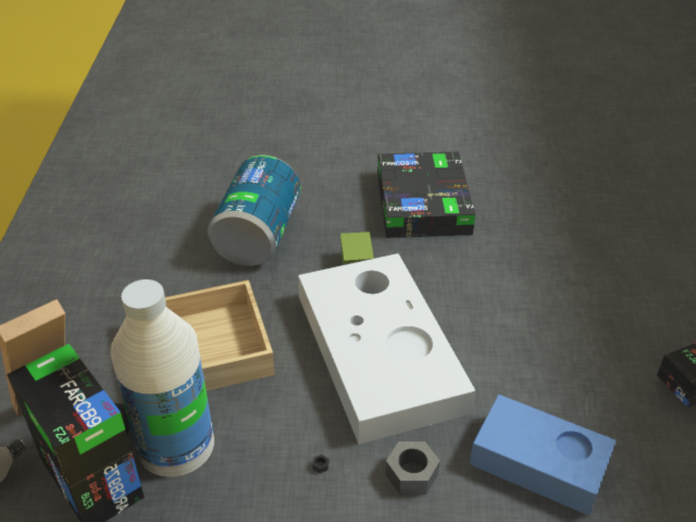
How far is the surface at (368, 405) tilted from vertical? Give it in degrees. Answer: 90°
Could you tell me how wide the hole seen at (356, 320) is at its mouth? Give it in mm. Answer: 13 mm
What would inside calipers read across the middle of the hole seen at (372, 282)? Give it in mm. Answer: 34 mm
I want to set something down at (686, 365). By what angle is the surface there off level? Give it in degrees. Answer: 1°
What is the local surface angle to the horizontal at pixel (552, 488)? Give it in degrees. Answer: 90°
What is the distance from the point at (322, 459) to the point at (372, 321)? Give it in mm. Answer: 145 mm
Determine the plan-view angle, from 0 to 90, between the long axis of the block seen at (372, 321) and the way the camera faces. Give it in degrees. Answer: 18°
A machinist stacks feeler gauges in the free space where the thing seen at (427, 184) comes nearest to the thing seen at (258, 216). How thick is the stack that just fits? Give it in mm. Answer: 93 mm
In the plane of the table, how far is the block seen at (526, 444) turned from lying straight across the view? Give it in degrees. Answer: 28°
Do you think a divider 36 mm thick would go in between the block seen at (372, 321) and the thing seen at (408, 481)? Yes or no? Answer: No
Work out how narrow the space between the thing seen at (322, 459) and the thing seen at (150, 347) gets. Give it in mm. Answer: 88 mm
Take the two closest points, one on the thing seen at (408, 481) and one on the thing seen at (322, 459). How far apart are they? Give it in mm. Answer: 49 mm
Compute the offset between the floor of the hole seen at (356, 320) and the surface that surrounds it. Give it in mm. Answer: 9 mm
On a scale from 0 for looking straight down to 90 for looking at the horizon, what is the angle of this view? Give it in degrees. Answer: 48°
